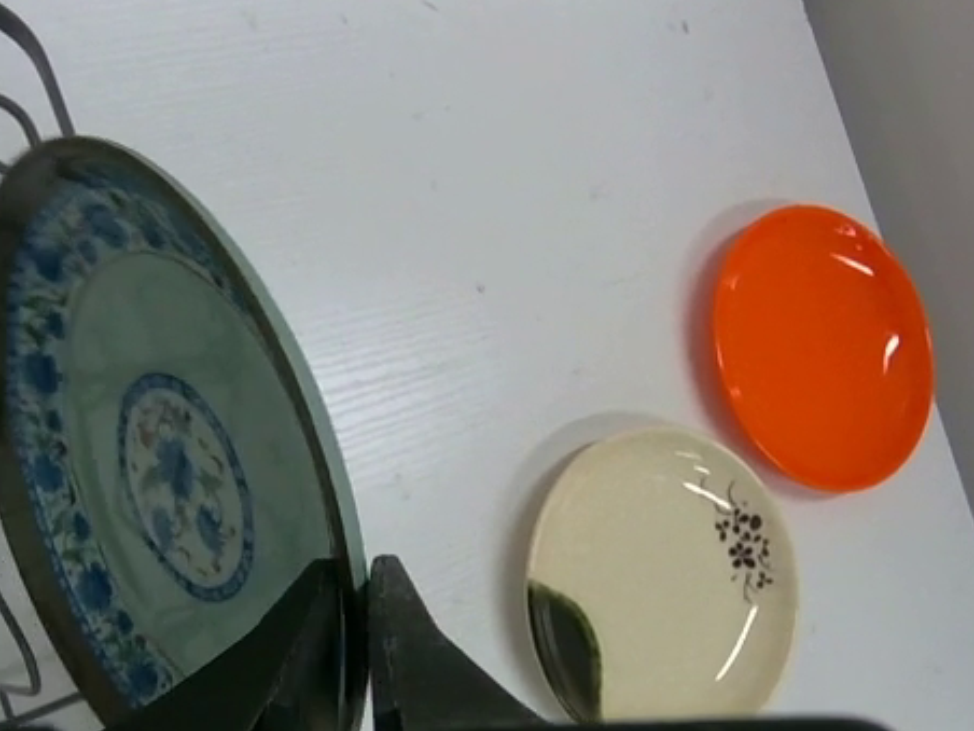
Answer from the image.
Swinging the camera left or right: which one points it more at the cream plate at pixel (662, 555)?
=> right
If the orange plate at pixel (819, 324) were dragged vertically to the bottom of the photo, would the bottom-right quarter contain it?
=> yes
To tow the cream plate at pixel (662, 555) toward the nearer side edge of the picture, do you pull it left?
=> no
